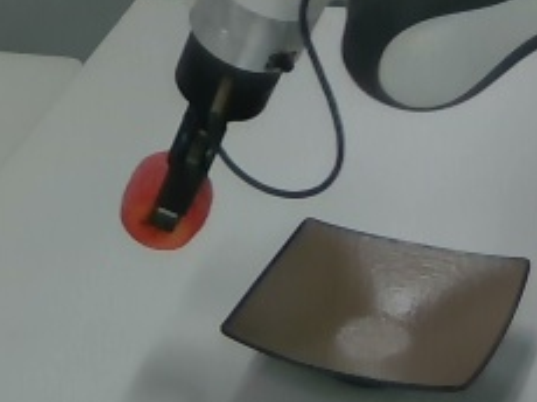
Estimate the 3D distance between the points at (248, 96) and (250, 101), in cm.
0.7
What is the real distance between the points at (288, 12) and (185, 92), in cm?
11.2
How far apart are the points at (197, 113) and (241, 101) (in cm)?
3.5
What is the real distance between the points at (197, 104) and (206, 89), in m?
0.02
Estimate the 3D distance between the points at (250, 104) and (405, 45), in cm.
18.3
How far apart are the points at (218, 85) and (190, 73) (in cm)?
2.5
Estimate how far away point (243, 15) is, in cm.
97.4
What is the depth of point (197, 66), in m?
1.03
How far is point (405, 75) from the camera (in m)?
0.89
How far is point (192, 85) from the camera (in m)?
1.04
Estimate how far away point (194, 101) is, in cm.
105.0
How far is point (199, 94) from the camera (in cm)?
104.4
